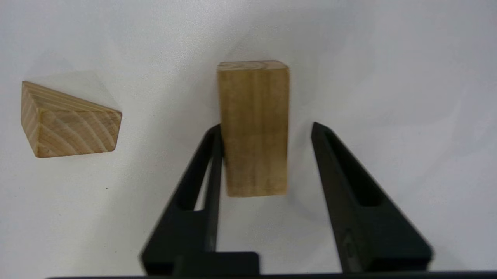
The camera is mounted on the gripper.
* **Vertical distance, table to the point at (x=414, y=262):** 0.080 m.
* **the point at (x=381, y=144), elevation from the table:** 0.000 m.
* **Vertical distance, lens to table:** 0.129 m.
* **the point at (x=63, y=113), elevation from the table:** 0.019 m.
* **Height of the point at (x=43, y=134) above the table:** 0.023 m.
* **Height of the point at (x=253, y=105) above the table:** 0.016 m.
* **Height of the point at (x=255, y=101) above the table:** 0.016 m.
